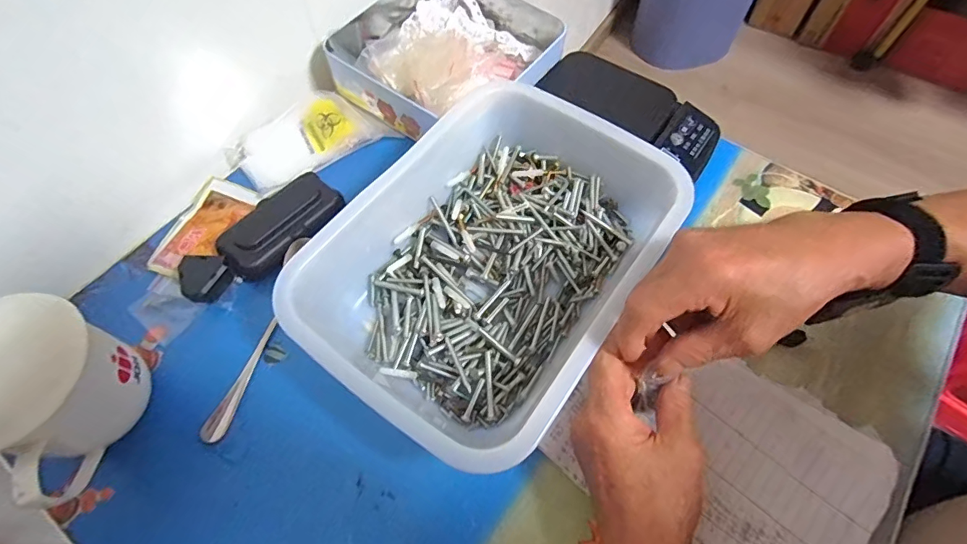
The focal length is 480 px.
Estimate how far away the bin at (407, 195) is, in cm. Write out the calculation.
Opposite edges: (579, 107), (376, 414)
Physical size: about 29.3 cm
Size in the image = sqrt((579 - 376)^2 + (414 - 107)^2) = 368 px
Distance from the camera = focal length * physical size / size in the image = 480 * 29.3 / 368 = 38.2 cm
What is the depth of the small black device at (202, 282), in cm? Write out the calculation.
Opposite edges: (178, 278), (234, 278)
Physical size: about 4.5 cm
Size in the image = 234 - 178 = 56 px
Distance from the camera = focal length * physical size / size in the image = 480 * 4.5 / 56 = 38.6 cm
